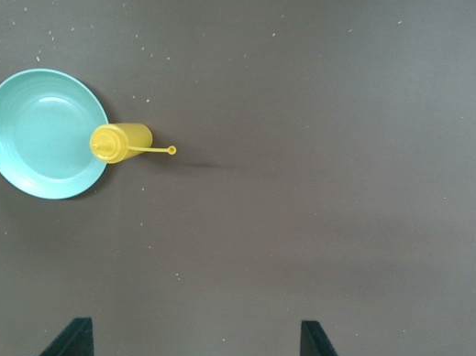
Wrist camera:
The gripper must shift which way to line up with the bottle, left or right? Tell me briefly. I'd say left.
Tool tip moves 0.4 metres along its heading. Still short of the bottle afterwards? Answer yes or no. no
